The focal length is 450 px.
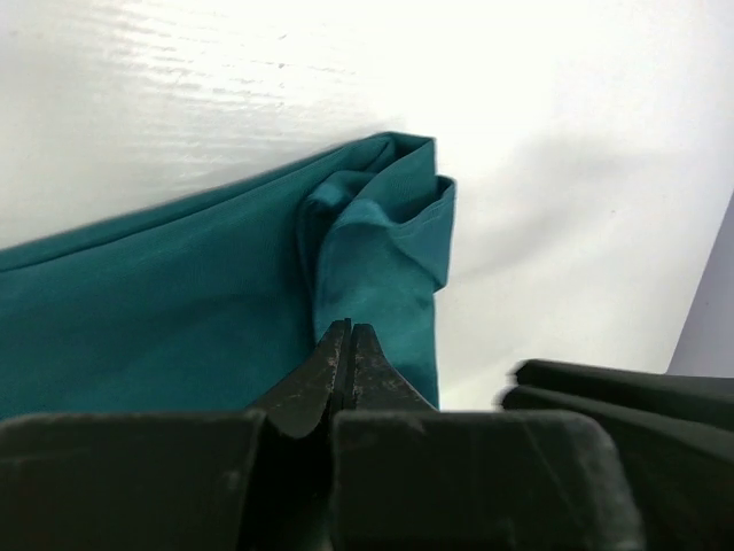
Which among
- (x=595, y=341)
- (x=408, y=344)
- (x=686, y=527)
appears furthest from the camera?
(x=595, y=341)

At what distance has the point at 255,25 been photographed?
5.52 inches

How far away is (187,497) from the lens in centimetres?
3.0

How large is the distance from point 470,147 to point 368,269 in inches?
3.45

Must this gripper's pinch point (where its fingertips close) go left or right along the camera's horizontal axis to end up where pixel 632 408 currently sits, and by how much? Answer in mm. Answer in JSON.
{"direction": "right", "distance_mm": 88}

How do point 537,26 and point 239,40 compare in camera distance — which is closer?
point 239,40

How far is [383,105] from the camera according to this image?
0.180 metres

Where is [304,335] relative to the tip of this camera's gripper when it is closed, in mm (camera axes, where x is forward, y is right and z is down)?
(35, -21, 6)

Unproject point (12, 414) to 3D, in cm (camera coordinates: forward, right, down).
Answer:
(13.1, -10.6, 3.9)

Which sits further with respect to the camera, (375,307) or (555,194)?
(555,194)

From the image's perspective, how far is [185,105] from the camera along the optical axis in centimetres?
13.6

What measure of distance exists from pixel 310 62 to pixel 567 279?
9.97 inches

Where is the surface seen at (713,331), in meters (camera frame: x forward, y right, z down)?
(0.571, 0.443, 0.063)

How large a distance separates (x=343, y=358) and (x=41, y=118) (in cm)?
10.1

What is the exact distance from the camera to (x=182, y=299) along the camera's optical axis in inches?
5.88

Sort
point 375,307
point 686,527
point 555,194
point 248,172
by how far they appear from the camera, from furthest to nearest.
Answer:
point 555,194 → point 375,307 → point 248,172 → point 686,527

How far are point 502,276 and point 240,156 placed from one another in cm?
18.0

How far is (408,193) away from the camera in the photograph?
0.182 m

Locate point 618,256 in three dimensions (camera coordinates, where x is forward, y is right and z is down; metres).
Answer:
(0.374, 0.209, -0.021)

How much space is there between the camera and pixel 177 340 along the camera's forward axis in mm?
154

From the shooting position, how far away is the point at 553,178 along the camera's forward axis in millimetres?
273

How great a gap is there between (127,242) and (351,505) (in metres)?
0.130

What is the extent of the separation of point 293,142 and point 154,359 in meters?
0.090

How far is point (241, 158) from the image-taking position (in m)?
0.152

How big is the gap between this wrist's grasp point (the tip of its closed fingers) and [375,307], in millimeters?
43

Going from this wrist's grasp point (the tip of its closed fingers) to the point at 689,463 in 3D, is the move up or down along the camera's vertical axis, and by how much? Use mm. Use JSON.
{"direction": "down", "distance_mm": 31}
